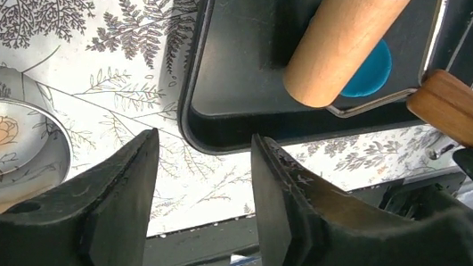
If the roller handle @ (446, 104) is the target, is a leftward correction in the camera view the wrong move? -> Yes.
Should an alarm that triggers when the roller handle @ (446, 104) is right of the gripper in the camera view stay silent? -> No.
